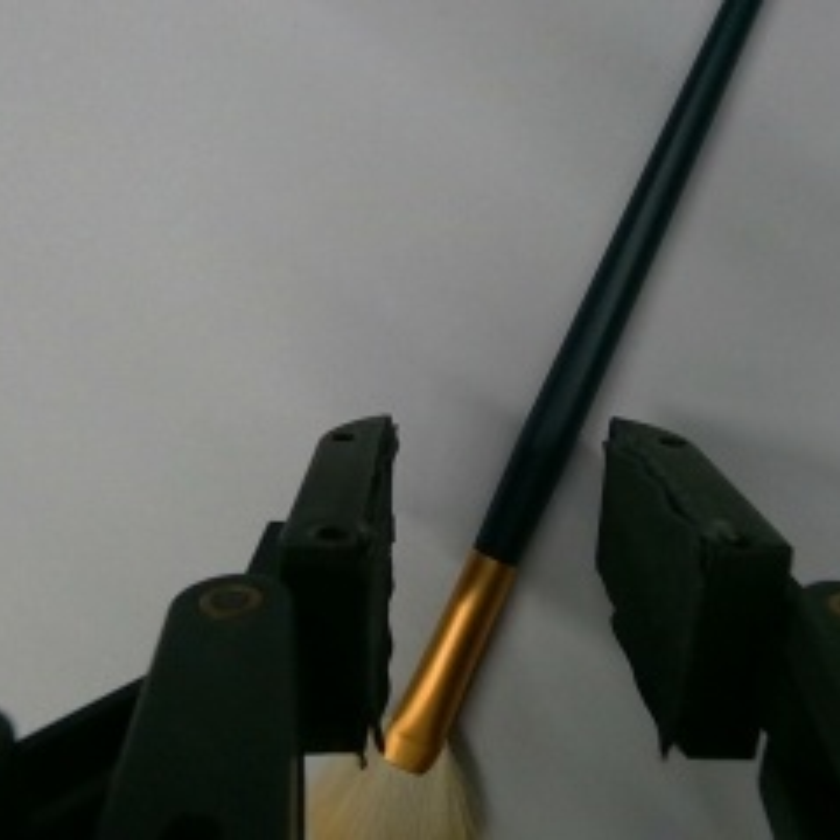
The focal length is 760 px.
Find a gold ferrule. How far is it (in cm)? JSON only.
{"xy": [421, 726], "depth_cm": 11.7}
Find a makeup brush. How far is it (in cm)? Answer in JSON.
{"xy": [393, 799], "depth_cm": 11.7}
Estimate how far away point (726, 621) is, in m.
0.068
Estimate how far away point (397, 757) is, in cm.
11.7
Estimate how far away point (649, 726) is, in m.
0.114
